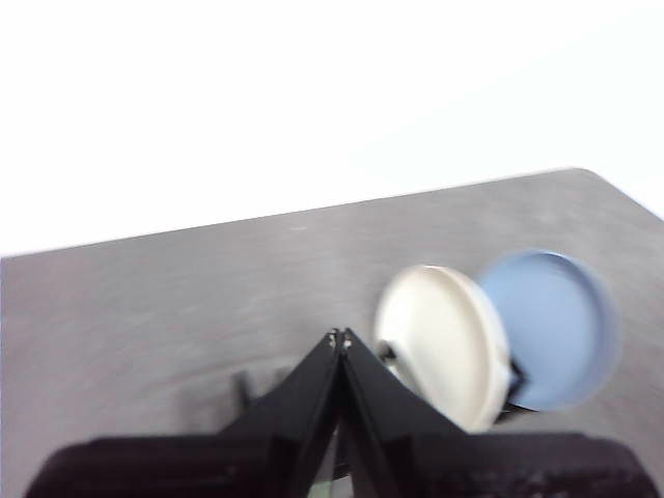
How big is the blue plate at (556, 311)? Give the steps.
True span ≈ 19.1 cm
Edge pixels: (535, 251), (575, 402)
Span in the image = √((575 − 535)² + (402 − 251)²) = 156 px
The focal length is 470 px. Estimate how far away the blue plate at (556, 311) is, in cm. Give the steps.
Distance from the camera = focal length × true span / span in the image = 470 × 19.1 / 156 = 57.5 cm
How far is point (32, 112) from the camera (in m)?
0.645
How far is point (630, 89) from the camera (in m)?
1.021
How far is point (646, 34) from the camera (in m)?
0.940
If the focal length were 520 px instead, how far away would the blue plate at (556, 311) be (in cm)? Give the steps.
Distance from the camera = focal length × true span / span in the image = 520 × 19.1 / 156 = 63.7 cm
